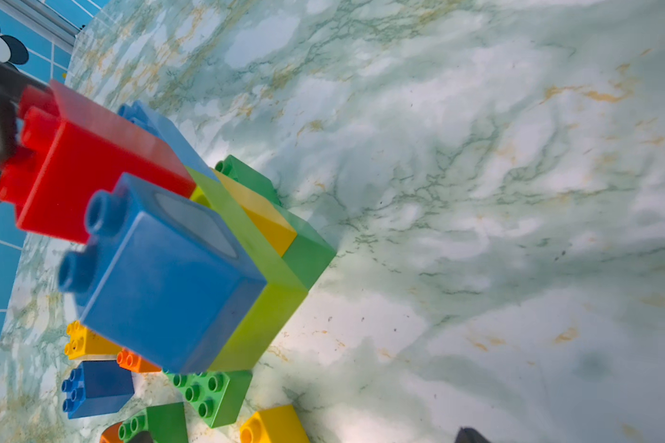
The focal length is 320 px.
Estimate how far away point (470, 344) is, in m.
0.136
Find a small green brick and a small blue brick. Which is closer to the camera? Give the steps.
Small green brick: pixel (213, 392), depth ≈ 18.9 cm
Small blue brick: pixel (165, 281), depth ≈ 7.1 cm
Comparison: 7.1 < 18.9
Closer: small blue brick
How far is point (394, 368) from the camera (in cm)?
15.2
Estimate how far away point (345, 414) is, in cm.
16.1
